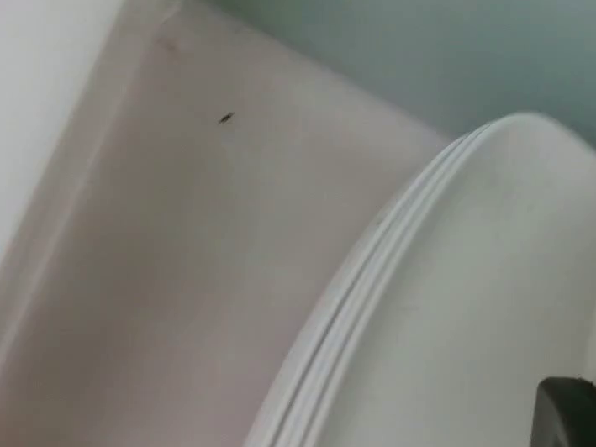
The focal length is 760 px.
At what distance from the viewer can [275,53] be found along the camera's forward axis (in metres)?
0.312

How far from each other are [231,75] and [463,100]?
0.097 m

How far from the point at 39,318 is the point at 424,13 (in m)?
0.173

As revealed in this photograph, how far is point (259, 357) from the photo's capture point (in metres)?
0.276

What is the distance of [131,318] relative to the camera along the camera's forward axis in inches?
10.21

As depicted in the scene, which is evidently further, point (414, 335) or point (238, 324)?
point (238, 324)

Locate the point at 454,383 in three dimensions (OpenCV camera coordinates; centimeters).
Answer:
(4.6, 4.8, 22.3)

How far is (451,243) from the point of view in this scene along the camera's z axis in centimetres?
23.2

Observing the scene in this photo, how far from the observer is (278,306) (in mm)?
284

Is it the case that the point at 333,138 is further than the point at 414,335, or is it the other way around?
the point at 333,138

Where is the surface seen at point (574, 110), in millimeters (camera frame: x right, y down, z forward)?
(111, -46, 305)

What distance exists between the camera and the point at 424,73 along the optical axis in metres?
0.311

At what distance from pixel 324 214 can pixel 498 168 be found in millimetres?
80

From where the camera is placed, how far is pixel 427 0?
27.7 cm

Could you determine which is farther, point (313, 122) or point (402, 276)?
point (313, 122)

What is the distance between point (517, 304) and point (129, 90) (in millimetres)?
156

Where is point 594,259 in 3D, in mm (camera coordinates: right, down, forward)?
(103, 12, 260)

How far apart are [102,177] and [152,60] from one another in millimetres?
51

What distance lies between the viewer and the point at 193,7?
11.83 inches

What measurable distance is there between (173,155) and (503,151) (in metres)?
0.118

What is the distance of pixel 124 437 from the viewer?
0.248m
